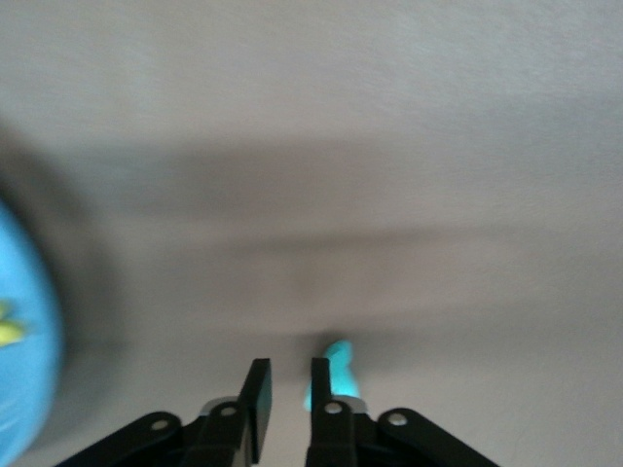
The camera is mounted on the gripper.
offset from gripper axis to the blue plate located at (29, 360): 0.124 metres to the left, then 0.003 metres up
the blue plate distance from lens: 0.176 metres
